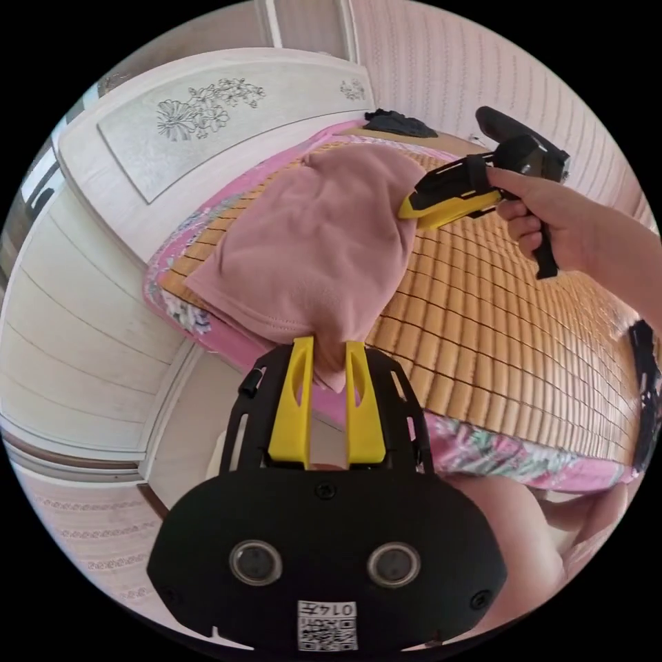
point x=369, y=416 vs point x=432, y=400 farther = point x=432, y=400
more distant: point x=414, y=332 or point x=376, y=434 = point x=414, y=332
measured depth of point x=430, y=398 = 20.8 cm
depth difference (point x=470, y=303 farther than point x=500, y=379) = 4.6 cm
